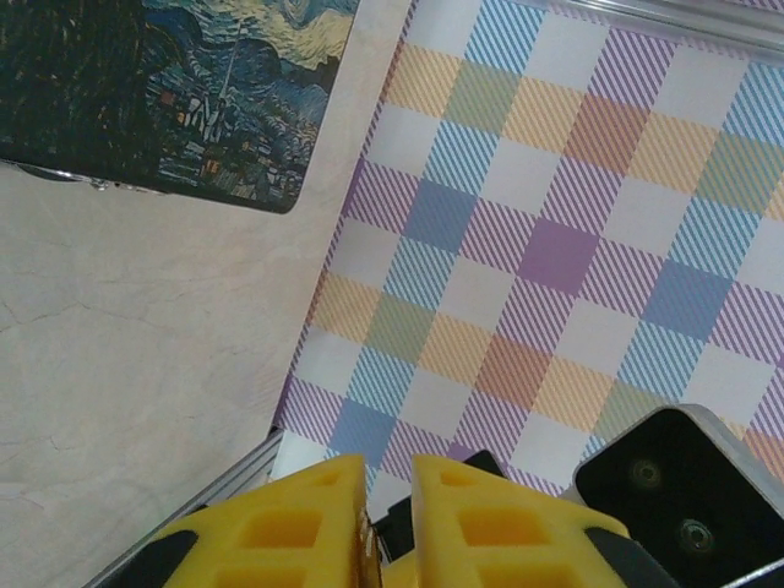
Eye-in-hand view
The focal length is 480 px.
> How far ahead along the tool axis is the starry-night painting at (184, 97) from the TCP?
12 centimeters
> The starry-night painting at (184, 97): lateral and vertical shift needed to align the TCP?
Left by 7 centimeters; up by 6 centimeters
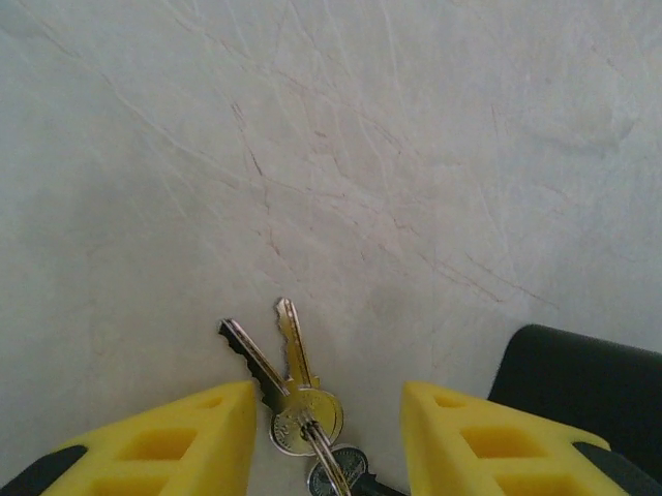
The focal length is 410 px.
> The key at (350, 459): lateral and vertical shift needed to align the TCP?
Right by 1 centimeter; down by 2 centimeters
